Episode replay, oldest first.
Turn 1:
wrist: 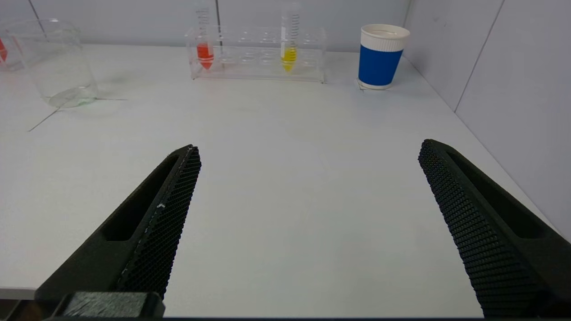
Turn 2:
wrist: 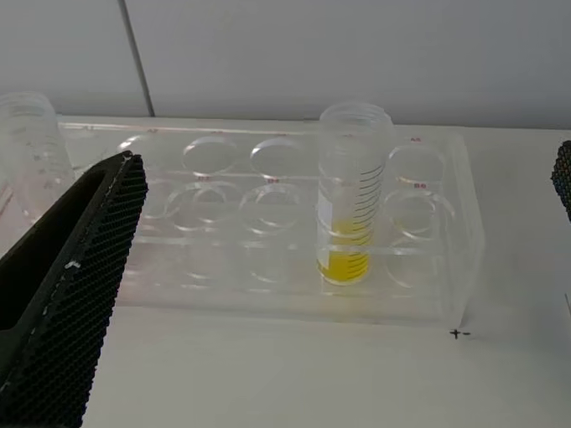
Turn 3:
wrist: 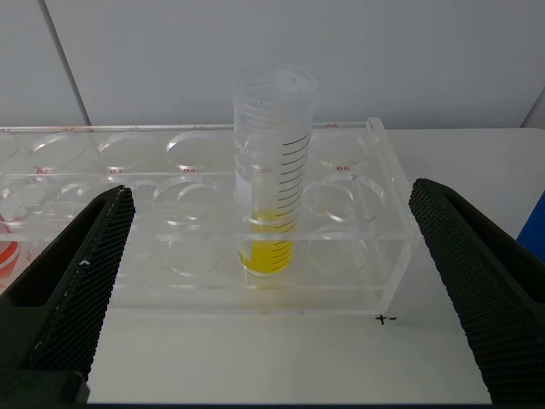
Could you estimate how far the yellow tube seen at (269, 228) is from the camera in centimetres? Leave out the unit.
15.8
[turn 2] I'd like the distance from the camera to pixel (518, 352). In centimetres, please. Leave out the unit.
28.5
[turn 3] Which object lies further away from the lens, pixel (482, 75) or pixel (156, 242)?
pixel (482, 75)
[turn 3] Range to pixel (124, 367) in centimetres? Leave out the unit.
17.7
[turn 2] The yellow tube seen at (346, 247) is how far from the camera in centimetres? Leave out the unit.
24.9
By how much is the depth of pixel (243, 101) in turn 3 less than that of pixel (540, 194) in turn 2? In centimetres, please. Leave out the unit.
23.5
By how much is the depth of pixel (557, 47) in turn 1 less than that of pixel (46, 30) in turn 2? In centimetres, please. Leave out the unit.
11.2
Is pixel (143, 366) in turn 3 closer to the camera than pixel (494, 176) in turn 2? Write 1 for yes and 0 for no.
1
